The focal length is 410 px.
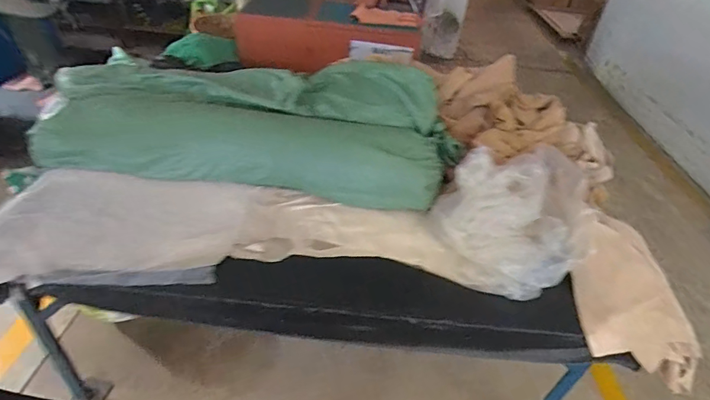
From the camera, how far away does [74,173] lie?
1155mm

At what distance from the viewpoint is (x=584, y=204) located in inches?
44.24

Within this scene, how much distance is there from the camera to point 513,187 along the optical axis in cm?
105.6

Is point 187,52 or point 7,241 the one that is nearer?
point 7,241

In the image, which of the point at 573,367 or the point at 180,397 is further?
the point at 180,397

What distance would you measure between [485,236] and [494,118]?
506mm

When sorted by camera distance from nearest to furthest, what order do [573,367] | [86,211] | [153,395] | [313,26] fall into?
[86,211], [573,367], [153,395], [313,26]

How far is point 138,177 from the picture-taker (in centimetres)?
115.5

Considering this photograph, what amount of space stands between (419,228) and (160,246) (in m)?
0.656

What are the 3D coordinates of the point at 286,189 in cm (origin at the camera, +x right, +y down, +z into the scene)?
(-19.8, -3.1, 118.8)

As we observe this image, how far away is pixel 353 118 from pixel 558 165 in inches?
24.07

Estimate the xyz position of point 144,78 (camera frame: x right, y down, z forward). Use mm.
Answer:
(-692, -400, 1361)

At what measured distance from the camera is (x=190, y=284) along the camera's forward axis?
0.932 m

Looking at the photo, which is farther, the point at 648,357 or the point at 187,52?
the point at 187,52

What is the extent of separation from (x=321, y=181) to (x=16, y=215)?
777mm

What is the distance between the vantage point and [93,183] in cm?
112.8

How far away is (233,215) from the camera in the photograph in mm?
1092

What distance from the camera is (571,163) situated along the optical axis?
117.8 centimetres

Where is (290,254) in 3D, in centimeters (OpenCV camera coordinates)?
(-16.2, 13.8, 104.5)

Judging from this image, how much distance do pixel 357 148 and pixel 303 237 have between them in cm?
31.4

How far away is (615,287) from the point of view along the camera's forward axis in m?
0.958

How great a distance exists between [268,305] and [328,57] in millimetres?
1822

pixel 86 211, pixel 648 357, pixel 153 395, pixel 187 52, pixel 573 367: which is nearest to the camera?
pixel 648 357
